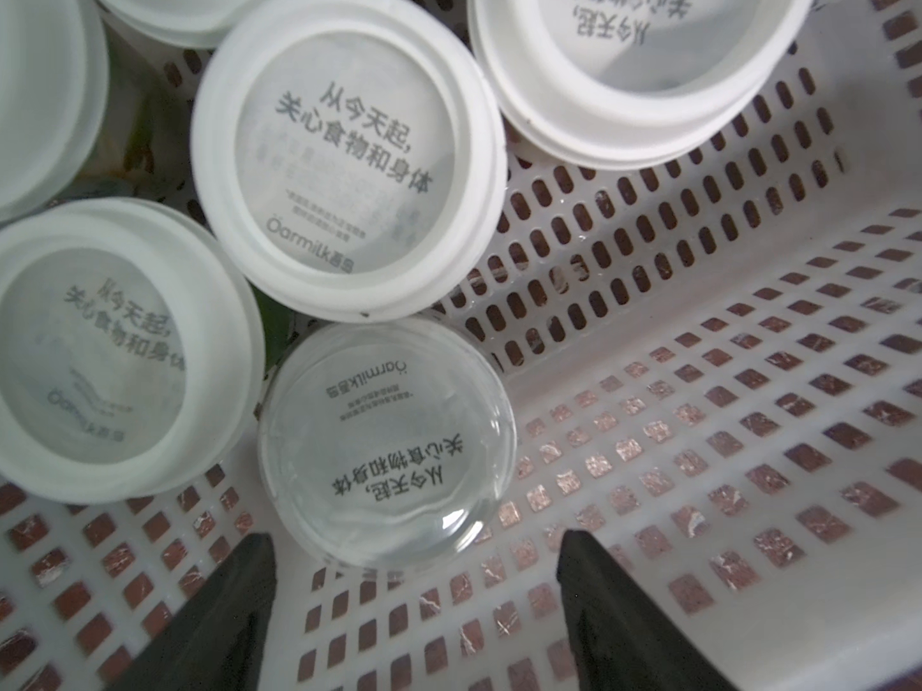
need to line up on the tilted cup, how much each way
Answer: Left by 0.8 cm, then up by 0.1 cm
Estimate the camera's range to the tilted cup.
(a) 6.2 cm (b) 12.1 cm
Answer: (b) 12.1 cm
